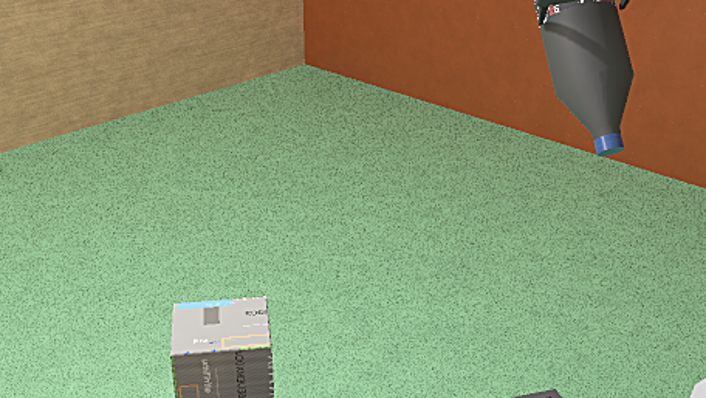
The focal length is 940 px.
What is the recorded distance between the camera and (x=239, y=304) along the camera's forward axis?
727 mm

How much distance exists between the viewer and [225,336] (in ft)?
2.253

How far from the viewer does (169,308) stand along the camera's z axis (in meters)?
2.728

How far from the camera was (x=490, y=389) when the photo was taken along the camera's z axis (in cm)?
236.5

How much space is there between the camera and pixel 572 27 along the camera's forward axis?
100.7 centimetres

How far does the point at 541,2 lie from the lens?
94.1 cm

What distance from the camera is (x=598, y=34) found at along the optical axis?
99.8 centimetres
